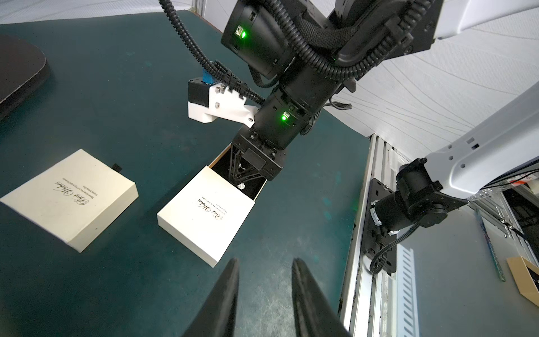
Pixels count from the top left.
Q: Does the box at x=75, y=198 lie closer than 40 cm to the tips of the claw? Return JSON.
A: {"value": true}
